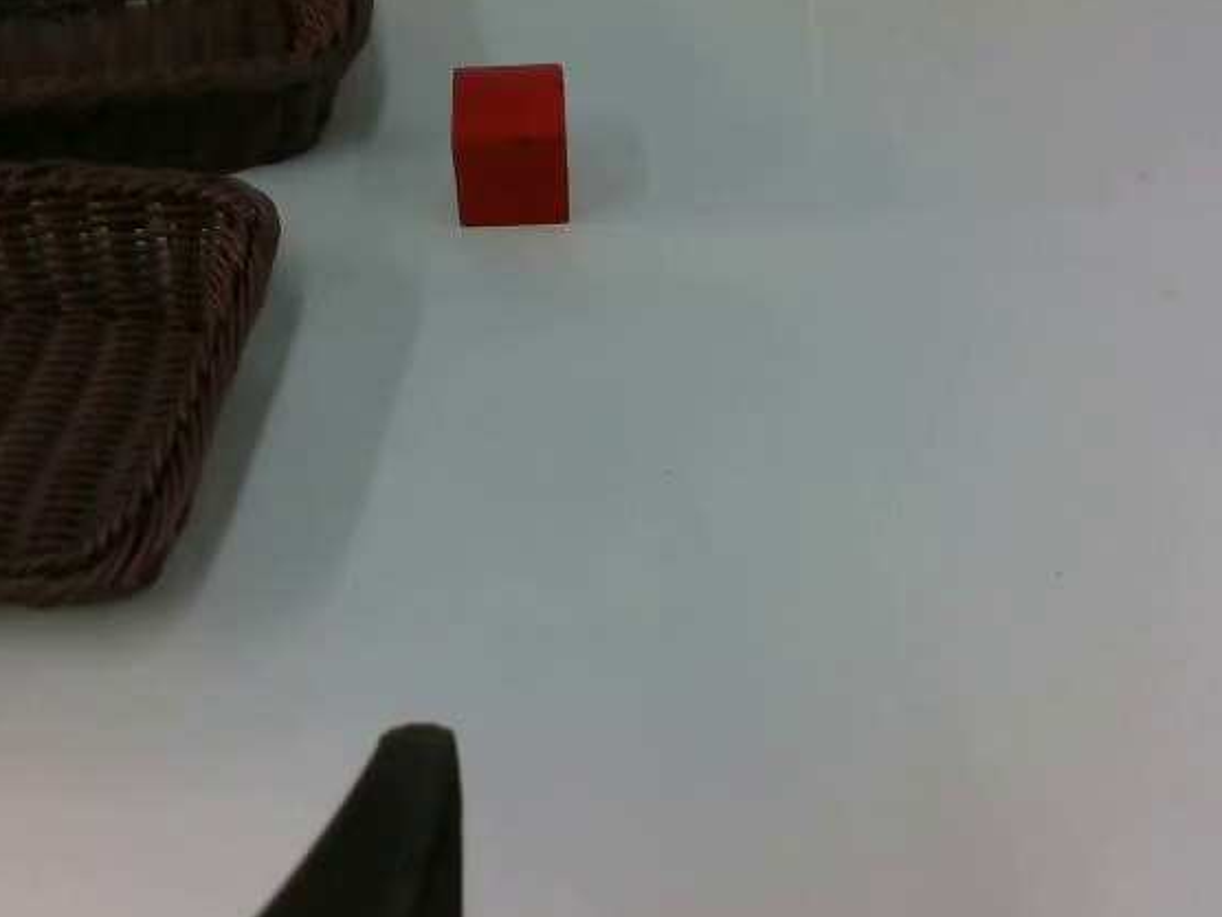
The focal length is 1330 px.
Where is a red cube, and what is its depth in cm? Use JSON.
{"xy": [513, 148], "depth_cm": 55.8}
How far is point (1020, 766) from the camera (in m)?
0.417
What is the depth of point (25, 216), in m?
0.534
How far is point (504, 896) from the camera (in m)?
0.399
